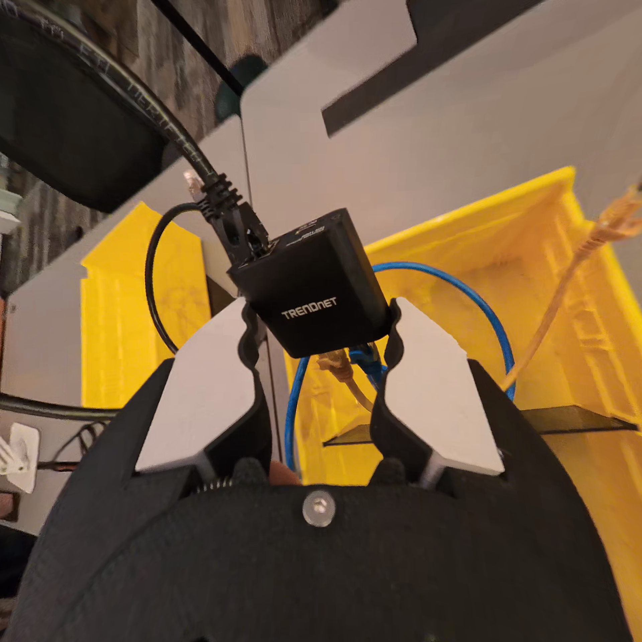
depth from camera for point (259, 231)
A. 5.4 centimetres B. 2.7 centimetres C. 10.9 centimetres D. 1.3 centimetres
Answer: C. 10.9 centimetres
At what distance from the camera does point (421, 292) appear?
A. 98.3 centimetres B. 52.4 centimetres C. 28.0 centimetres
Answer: C. 28.0 centimetres
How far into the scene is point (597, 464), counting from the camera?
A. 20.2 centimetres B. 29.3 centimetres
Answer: A. 20.2 centimetres
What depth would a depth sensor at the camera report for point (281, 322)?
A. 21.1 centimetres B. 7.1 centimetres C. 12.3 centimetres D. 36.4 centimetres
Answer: C. 12.3 centimetres
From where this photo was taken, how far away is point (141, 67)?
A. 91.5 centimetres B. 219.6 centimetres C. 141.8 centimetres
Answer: B. 219.6 centimetres
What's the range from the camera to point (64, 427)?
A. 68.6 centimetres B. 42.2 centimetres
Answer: A. 68.6 centimetres
